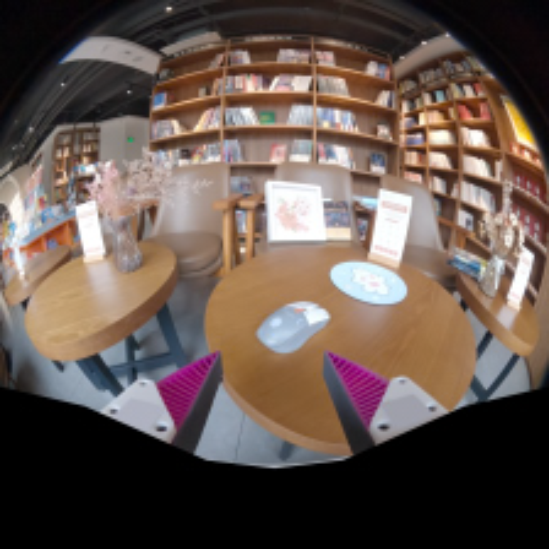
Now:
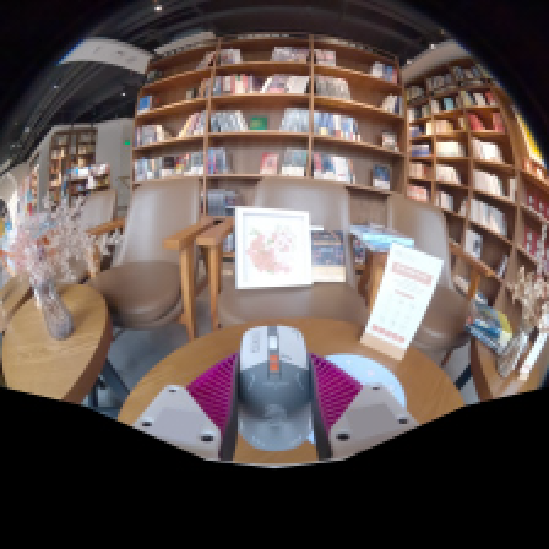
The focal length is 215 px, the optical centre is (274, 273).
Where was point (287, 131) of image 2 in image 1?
[294, 124]
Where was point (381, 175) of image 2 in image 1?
[377, 161]
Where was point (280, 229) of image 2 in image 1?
[300, 198]
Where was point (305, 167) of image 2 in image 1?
[310, 156]
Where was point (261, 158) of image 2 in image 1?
[270, 148]
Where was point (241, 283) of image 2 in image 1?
[273, 237]
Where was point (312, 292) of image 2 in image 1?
[326, 246]
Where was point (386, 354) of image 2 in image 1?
[386, 264]
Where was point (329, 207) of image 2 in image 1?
[335, 183]
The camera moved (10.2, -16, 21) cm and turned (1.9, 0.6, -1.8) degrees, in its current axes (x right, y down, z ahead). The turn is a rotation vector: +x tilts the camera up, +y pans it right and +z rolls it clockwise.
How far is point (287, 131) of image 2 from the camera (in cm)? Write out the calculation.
In image 1: (294, 124)
Lens distortion: too large to triangulate
Depth ≈ 144.0 cm
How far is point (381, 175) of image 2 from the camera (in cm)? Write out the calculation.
In image 1: (377, 161)
Lens distortion: too large to triangulate
Depth ≈ 162.9 cm
